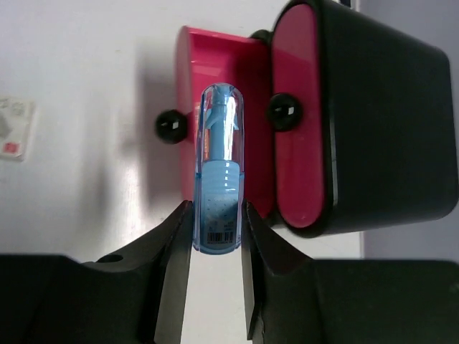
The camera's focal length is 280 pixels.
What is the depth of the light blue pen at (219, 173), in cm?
13.8
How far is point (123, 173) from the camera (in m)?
0.302
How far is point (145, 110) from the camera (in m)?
0.318
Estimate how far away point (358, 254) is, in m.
0.485
